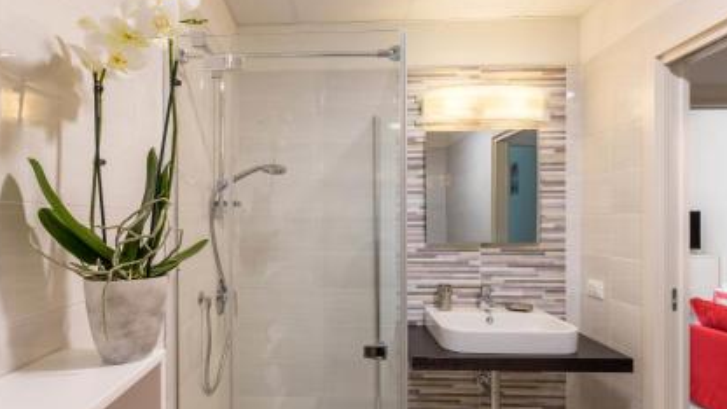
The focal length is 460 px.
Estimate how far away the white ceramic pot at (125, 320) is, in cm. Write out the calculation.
Opposite edges: (125, 280), (125, 363)
Actual span ≈ 13.4 cm
Span in the image = 363 - 280 = 83 px
Distance = focal length · actual span / span in the image = 460 · 13.4 / 83 = 74.3 cm
